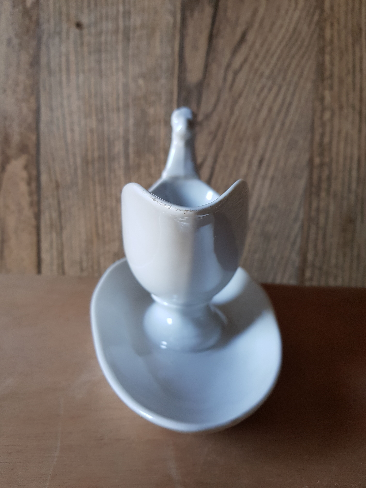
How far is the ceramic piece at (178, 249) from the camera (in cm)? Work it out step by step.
Opposite edges: (174, 110), (242, 419)
Real size ≈ 24.0 cm
Size in the image = √((242 - 174)² + (419 - 110)²) = 316 px
Focal length ≈ 370 px
Distance from the camera = focal length × real size / size in the image = 370 × 24.0 / 316 = 28.1 cm
